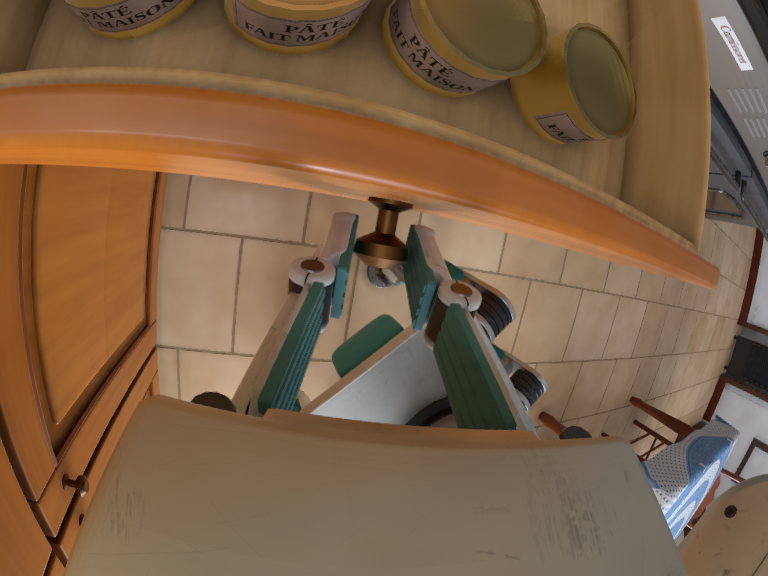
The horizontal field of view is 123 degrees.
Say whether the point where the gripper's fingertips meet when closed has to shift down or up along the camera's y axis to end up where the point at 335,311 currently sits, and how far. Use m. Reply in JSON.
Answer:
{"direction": "down", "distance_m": 0.025}

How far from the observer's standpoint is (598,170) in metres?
0.265

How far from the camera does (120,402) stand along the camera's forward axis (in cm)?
51.0

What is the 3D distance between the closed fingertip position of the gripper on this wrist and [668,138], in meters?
0.283

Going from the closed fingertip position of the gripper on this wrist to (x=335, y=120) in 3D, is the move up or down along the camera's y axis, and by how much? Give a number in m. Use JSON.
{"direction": "up", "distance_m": 0.030}

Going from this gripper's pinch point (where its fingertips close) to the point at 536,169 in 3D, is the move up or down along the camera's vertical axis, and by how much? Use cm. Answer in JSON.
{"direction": "up", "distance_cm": 3.4}

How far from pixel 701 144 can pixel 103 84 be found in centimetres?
36.9

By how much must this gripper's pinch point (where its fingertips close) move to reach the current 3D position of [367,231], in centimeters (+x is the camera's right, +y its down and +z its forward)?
(-4.5, -14.3, 82.0)

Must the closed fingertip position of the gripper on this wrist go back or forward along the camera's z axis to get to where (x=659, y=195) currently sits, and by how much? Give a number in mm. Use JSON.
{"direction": "forward", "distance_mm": 67}

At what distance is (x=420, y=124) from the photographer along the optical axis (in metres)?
0.114

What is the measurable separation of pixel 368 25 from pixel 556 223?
16.5 cm

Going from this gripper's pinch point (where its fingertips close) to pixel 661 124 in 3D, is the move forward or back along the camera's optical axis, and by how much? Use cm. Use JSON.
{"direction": "forward", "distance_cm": 5.8}

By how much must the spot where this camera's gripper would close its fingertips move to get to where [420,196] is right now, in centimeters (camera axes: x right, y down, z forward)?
(1.3, -1.3, -6.0)

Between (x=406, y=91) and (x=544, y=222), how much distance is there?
0.427 feet

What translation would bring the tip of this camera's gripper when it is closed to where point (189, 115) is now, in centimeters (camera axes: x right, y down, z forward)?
(-5.0, -3.0, -9.5)

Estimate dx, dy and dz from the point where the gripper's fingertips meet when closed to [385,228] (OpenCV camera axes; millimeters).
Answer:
(2, -12, -6)

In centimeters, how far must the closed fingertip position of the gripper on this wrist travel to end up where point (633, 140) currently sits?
28.5

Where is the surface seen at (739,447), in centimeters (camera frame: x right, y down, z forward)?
(387.8, 174.0, 220.4)

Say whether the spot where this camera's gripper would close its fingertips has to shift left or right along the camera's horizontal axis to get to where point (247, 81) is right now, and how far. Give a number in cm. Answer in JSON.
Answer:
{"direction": "left", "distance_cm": 4.1}

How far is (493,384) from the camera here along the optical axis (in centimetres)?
9.3
